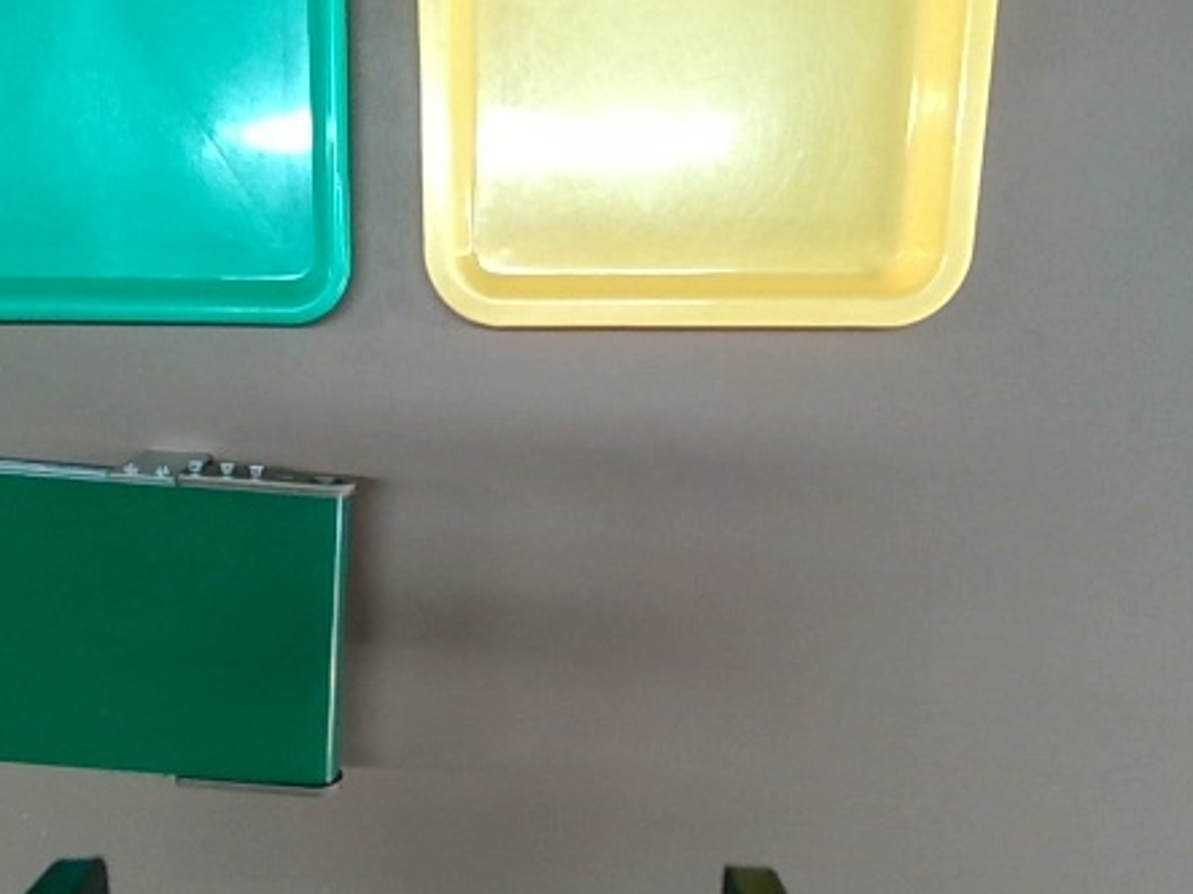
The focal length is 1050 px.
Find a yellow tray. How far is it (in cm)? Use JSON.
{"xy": [706, 76], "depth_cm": 50.7}
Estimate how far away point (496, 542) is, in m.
0.561
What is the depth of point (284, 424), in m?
0.549
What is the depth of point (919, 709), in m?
0.579
